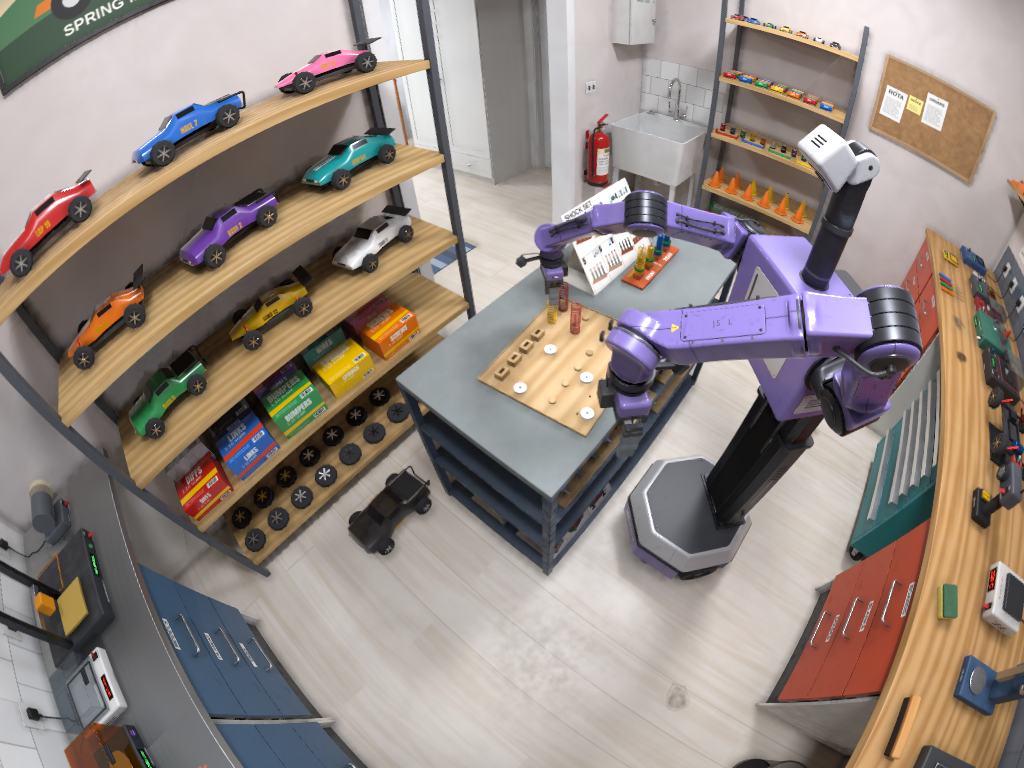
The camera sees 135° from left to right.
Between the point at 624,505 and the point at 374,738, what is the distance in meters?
1.457

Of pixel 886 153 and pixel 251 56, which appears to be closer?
pixel 251 56

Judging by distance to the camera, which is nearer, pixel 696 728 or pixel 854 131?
pixel 696 728

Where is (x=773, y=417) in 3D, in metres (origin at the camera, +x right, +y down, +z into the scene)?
(0.746, 0.096, 1.080)

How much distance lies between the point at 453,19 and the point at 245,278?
2.972 metres

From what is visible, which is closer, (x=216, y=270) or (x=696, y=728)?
(x=216, y=270)

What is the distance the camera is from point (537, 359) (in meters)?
1.283

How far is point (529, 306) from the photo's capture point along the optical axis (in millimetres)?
1448

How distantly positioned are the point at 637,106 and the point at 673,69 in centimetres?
45.6

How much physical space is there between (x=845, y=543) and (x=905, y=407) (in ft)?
2.733

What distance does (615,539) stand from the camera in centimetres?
172.7

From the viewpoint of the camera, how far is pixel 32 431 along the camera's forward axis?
861 millimetres

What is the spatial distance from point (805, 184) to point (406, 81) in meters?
3.727

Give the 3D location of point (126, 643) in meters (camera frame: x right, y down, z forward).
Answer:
(-1.064, 0.716, 0.699)

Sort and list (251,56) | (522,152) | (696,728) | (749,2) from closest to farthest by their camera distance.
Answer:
(251,56)
(696,728)
(749,2)
(522,152)

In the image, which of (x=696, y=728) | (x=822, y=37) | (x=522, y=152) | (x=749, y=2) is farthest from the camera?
(x=522, y=152)

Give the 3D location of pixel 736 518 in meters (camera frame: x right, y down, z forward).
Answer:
(0.837, 0.501, 1.414)

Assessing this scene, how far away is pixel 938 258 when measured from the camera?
1.575 m

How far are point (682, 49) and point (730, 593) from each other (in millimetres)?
3394

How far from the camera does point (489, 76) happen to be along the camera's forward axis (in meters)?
3.031

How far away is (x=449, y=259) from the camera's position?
3064 millimetres

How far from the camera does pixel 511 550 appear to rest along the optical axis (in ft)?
5.683

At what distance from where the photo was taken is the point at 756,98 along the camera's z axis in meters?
2.207
